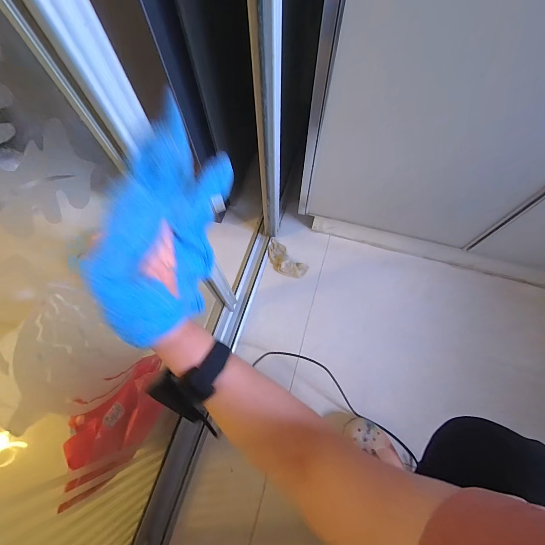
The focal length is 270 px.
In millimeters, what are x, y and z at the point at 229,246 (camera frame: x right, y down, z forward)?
(-138, -85, 872)

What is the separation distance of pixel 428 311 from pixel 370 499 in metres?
0.647

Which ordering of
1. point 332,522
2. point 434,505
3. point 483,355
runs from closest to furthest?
point 434,505
point 332,522
point 483,355

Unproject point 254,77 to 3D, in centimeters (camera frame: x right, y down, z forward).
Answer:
(-2.6, -27.7, 38.6)

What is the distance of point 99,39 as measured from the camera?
0.170m

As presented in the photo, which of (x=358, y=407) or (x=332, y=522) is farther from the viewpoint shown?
(x=358, y=407)

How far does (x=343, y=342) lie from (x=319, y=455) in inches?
18.63

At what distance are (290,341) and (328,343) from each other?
0.099 meters

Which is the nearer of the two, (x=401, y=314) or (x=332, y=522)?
(x=332, y=522)

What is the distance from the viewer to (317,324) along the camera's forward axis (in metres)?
0.710

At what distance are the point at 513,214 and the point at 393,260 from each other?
0.281 metres

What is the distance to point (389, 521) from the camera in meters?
0.195

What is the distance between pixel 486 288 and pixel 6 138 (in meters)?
0.937

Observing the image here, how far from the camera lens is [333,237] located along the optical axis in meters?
0.799

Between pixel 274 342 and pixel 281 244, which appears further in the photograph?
pixel 281 244

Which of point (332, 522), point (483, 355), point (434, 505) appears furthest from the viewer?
point (483, 355)

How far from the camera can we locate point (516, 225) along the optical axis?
29.88 inches

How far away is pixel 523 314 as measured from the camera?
0.710 m

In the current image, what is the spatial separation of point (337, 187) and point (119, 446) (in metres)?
0.923

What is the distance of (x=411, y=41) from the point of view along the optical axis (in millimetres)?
721

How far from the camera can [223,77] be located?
58.1 centimetres

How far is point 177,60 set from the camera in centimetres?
41.8

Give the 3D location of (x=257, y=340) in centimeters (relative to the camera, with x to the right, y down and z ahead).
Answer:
(-3.9, 17.7, 70.0)
